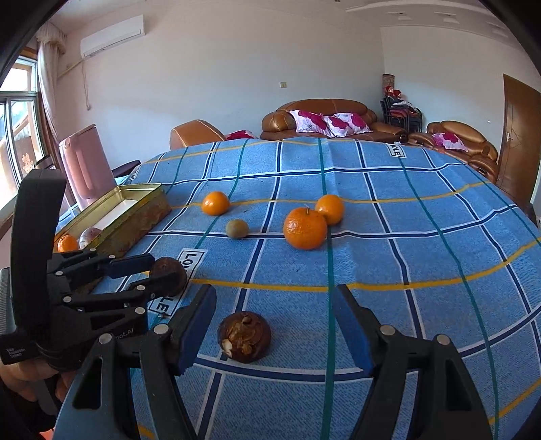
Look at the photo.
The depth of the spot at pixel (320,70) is 240.8 cm.
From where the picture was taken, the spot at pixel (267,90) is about 230.3 cm away.
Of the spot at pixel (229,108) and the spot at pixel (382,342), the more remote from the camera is the spot at pixel (229,108).
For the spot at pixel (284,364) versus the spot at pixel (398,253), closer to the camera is the spot at pixel (284,364).
